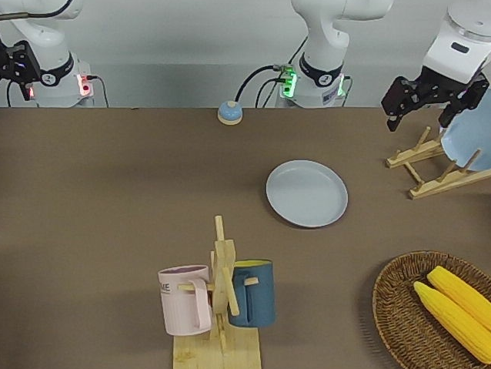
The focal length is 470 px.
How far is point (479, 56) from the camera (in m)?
0.61
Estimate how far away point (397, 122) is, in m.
0.78
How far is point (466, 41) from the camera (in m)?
0.61
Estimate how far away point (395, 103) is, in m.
0.74
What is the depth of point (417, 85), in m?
0.72
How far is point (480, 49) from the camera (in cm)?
61.0
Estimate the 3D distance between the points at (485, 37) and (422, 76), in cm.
11.0
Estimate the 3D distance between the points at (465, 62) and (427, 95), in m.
0.12
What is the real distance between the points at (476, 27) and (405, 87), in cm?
12.9
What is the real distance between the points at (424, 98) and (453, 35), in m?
0.12
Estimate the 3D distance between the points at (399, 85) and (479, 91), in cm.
13.2
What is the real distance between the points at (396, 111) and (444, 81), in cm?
9.1
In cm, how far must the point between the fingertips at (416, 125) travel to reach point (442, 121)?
4.4
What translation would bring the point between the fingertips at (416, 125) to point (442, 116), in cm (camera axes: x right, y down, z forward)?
4.3, -1.4, -0.1
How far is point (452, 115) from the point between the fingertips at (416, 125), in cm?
5.5
